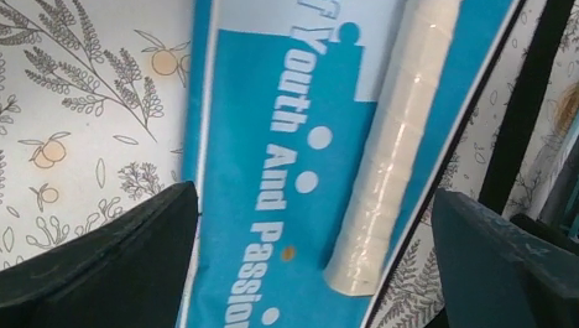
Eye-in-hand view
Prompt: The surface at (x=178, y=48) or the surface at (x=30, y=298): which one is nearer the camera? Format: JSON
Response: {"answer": "surface at (x=30, y=298)"}

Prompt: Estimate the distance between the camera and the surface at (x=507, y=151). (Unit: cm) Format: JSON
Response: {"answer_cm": 33.1}

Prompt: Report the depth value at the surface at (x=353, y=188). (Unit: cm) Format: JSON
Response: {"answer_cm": 27.4}

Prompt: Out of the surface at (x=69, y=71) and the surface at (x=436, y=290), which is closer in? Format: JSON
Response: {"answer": "surface at (x=69, y=71)"}

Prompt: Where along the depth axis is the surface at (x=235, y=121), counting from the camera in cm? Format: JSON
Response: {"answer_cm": 24.2}

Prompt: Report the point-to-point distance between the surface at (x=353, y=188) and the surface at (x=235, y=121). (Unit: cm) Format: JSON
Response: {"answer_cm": 7.3}

